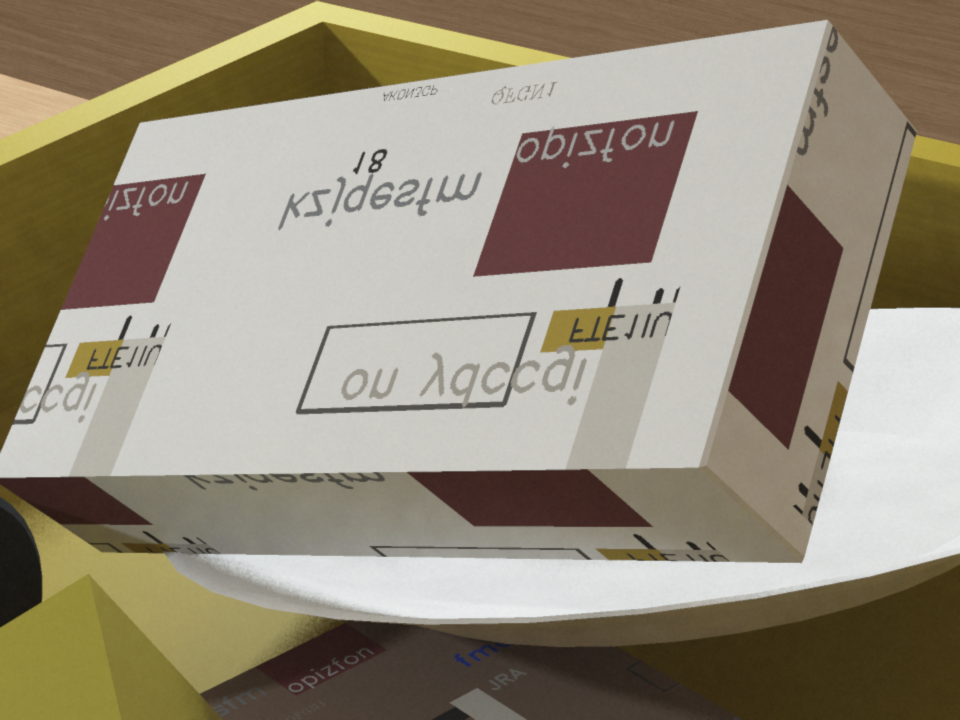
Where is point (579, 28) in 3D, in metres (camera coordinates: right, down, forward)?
(0.121, -0.403, 2.952)

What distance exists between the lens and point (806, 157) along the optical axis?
424mm

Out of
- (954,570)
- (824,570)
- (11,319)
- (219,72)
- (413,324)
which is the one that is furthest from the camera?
(219,72)

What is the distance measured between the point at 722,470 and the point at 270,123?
0.160 meters

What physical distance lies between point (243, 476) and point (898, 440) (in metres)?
0.186

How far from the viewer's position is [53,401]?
51.1 cm

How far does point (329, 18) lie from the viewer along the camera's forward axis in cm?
76.5

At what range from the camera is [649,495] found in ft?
1.354

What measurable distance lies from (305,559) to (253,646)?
5.2 cm

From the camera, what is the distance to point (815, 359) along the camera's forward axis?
0.424m

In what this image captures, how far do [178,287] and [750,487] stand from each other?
0.152 m

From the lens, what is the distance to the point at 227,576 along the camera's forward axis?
502mm

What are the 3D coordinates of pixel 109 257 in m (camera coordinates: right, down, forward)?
(-0.080, -0.022, 0.527)

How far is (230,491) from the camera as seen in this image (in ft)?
1.553

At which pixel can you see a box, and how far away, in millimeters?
[479, 314], 447 millimeters

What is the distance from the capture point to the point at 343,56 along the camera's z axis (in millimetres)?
763

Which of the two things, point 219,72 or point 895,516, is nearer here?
point 895,516

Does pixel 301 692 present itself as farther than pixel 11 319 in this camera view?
No
